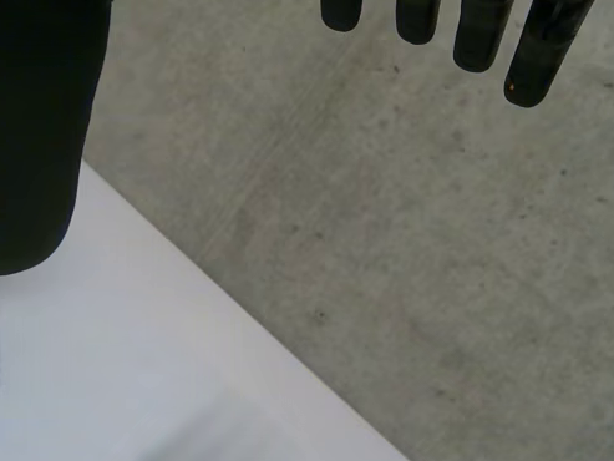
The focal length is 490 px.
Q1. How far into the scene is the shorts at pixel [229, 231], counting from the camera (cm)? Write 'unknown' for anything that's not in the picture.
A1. unknown

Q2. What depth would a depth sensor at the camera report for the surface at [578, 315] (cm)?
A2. around 64.0 cm

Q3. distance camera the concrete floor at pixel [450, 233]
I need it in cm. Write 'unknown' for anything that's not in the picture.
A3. around 68.2 cm

